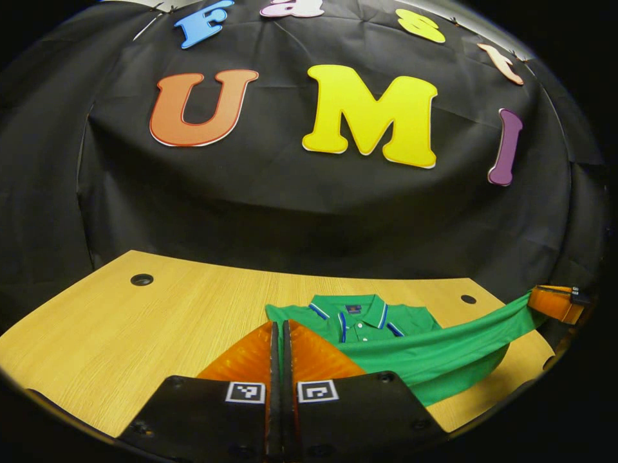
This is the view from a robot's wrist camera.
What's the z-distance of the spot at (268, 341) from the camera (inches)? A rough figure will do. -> 4in.
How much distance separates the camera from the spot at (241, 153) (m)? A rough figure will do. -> 0.41m.
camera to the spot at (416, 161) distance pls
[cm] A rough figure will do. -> 44cm.
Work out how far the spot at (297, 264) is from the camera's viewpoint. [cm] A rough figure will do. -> 52cm.
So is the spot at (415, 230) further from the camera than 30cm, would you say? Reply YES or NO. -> YES.
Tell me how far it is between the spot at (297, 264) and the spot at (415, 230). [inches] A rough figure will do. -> 13in.
